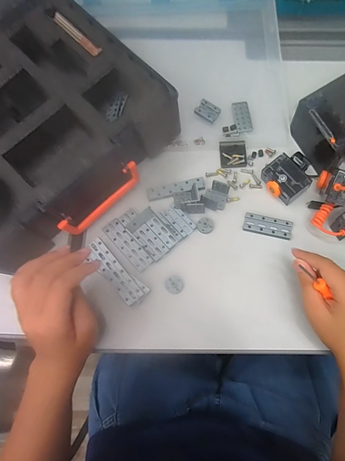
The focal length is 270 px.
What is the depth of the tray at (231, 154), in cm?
39.6
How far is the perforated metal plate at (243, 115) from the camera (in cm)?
40.9
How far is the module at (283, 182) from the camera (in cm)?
37.4
